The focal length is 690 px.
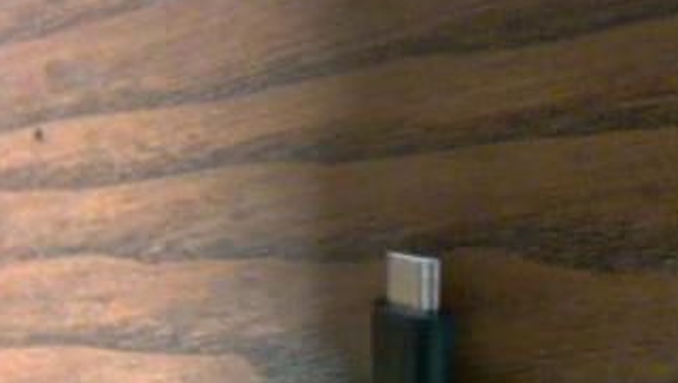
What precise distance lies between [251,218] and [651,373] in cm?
5.8

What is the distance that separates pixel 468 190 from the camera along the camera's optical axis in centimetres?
8.9

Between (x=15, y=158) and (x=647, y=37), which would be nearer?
(x=647, y=37)

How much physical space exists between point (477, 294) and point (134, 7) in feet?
0.21

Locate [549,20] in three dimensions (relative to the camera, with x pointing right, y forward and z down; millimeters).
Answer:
(25, 83, -20)

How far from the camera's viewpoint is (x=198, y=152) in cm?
10.3

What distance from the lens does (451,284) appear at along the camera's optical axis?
0.09m

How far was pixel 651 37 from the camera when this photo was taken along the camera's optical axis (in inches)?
3.11

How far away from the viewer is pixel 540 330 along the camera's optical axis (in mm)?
87

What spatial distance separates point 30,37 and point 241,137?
0.04 metres

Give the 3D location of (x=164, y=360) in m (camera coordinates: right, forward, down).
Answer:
(-0.027, 0.110, 0.027)

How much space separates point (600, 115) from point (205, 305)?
63mm

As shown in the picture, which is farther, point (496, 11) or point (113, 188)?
point (113, 188)

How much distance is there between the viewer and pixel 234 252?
103 mm

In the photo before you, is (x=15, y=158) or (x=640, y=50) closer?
(x=640, y=50)

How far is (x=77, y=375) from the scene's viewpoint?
117mm

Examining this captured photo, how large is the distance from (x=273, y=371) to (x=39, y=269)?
44 millimetres

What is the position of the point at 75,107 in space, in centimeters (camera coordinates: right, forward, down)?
(-4.0, 11.0, -1.2)

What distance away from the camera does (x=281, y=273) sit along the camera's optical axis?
3.95 inches

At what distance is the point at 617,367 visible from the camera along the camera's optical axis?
0.08 metres
